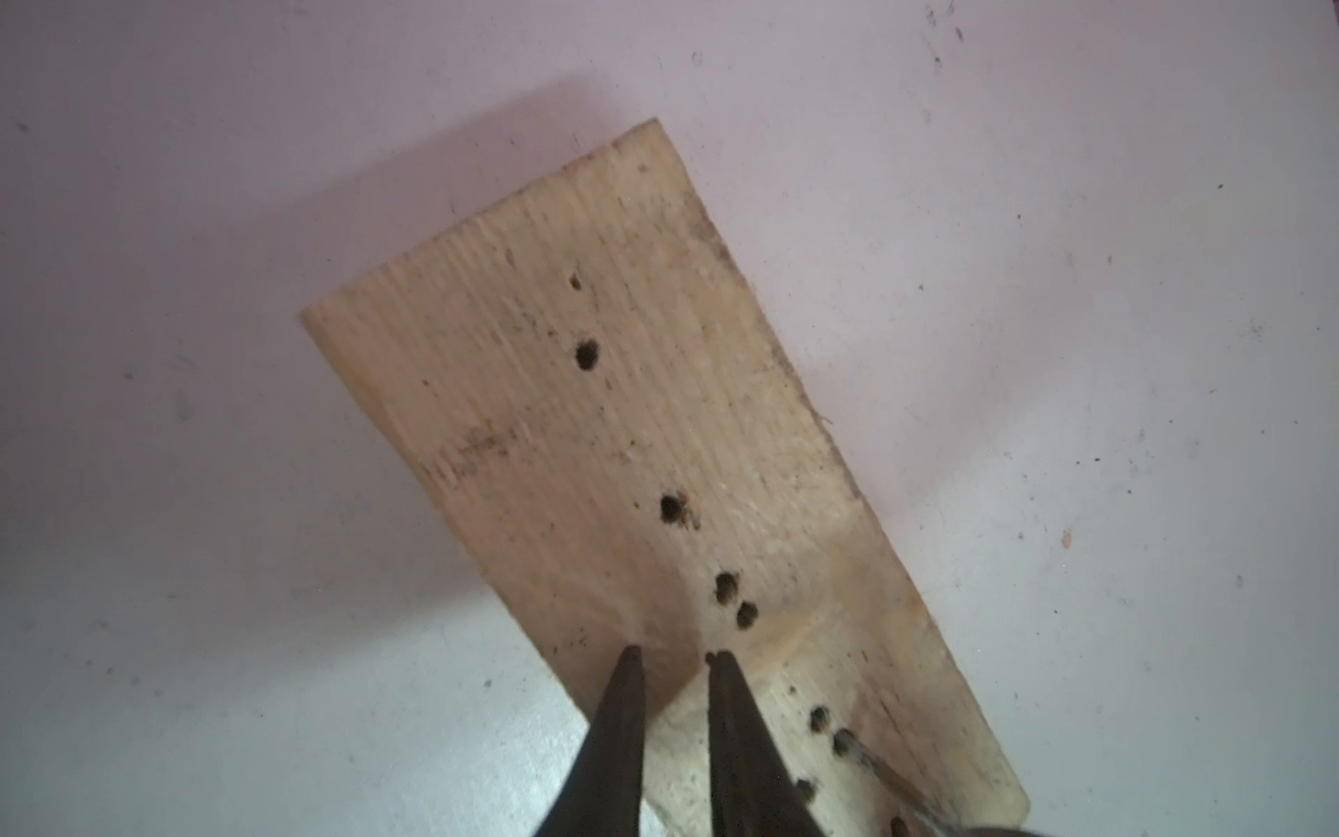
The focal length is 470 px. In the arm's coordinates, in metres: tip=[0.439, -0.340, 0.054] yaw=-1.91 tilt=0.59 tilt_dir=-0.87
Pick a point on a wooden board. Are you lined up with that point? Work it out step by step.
Wooden board: at (551, 451)
Spot straight below the gripper: (662, 661)
Gap right in the image ≈ -0.024 m
Gap up in the image ≈ 0.043 m
Image right, in the arm's axes = (cos(yaw), sin(yaw)) = (cos(-1.91), sin(-1.91)) = (-0.333, -0.943)
Image up, in the arm's axes = (-sin(yaw), cos(yaw)) = (0.943, -0.333)
Move = gap right × image right + gap up × image up = -0.024 × (-0.333, -0.943) + 0.043 × (0.943, -0.333) = (0.049, 0.008) m
Target = tip + move = (0.439, -0.340) + (0.049, 0.008) = (0.488, -0.332) m
Length of the move = √(0.049² + 0.008²) = 0.050 m
Lined up (within 0.02 m)? 0.050 ≥ 0.02, so no
